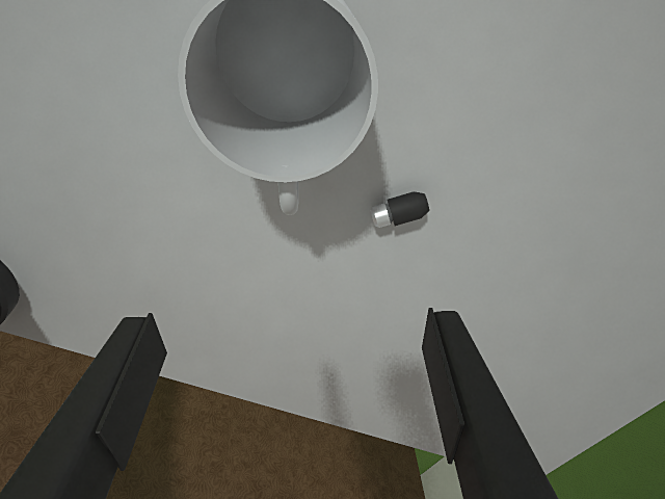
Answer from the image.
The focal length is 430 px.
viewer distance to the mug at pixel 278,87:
27 cm.
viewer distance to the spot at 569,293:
39 cm.
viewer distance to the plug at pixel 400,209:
31 cm.
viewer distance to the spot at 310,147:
24 cm.
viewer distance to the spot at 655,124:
30 cm.
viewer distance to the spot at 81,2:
24 cm.
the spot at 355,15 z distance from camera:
25 cm.
